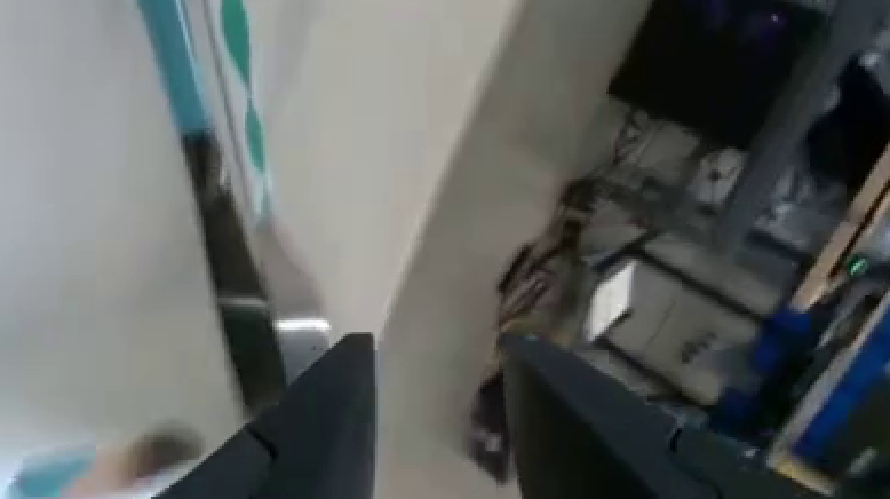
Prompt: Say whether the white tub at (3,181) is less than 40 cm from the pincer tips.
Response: Yes

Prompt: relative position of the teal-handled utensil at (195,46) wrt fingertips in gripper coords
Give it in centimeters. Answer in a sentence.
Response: The move that takes the tool tip to the teal-handled utensil at (195,46), in its own frame, is 5.7 cm to the left, 3.7 cm up and 9.1 cm forward.

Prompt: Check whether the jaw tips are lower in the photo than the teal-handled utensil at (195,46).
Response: Yes.

